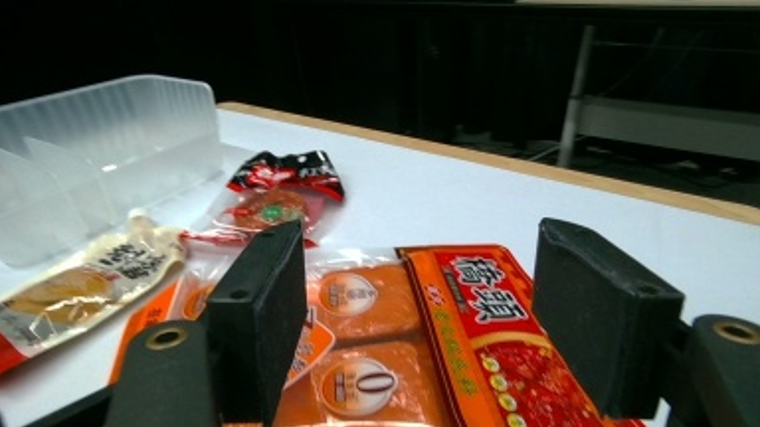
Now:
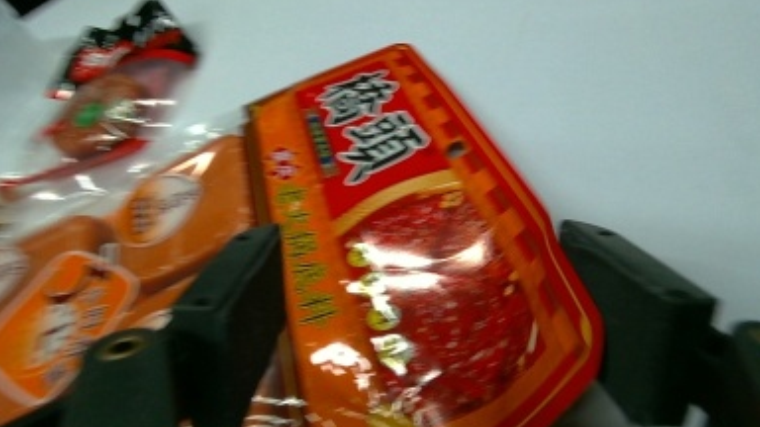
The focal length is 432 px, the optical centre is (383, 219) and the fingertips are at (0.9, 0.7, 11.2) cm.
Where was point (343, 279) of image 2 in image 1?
[480, 374]
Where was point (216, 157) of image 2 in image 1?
[386, 275]
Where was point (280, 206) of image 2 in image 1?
[436, 320]
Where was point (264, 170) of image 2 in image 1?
[424, 295]
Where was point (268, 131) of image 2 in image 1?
[421, 271]
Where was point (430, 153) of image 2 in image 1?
[529, 323]
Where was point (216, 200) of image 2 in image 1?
[388, 302]
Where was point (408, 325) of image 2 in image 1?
[523, 411]
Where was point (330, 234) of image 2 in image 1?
[469, 346]
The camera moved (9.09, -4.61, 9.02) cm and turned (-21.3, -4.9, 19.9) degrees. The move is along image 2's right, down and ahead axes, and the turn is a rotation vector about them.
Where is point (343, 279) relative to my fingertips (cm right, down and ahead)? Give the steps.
Same point in image 1: (480, 374)
Lens distortion: small
Without the rotation = (480, 374) rotated by (21.3, 4.9, -19.9) degrees = (533, 165)
Shift in x = 533 − 343 = 190 px
Pixels from centre = 533 − 383 = 150 px
Depth = (focal length × move right − pixels from centre × move ahead) / shift = (432 × 9.09 − 150 × 9.02) / 190 = (3926.88 − 1353) / 190 = 2573.88 / 190 = 13.5 cm
Right of the camera = (x − centre x) × depth / focal length = (343 − 383) × 13.5 / 432 = -1.2 cm
Down from the camera = (y − centre y) × depth / focal length = (279 − 219) × 13.5 / 432 = 1.9 cm
Offset = (right, down, depth) − fingertips = (-1.2, 1.9, 13.5) − (0.9, 0.7, 11.2) = (-2.1, 1.2, 2.3) cm
Between the fingers? no
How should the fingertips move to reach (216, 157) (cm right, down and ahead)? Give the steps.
Same point in image 1: (386, 275)
Lens distortion: small
Without the rotation = (386, 275) rotated by (21.3, 4.9, -19.9) degrees = (414, 104)
Shift in x = 414 − 216 = 198 px
Pixels from centre = 414 − 383 = 31 px
Depth = (focal length × move right − pixels from centre × move ahead) / shift = (432 × 9.09 − 31 × 9.02) / 198 = (3926.88 − 279.62) / 198 = 3647.26 / 198 = 18.4 cm
Right of the camera = (x − centre x) × depth / focal length = (216 − 383) × 18.4 / 432 = -7.1 cm
Down from the camera = (y − centre y) × depth / focal length = (157 − 219) × 18.4 / 432 = -2.6 cm
Offset = (right, down, depth) − fingertips = (-7.1, -2.6, 18.4) − (0.9, 0.7, 11.2) = (-8.0, -3.3, 7.2) cm
Between the fingers? no
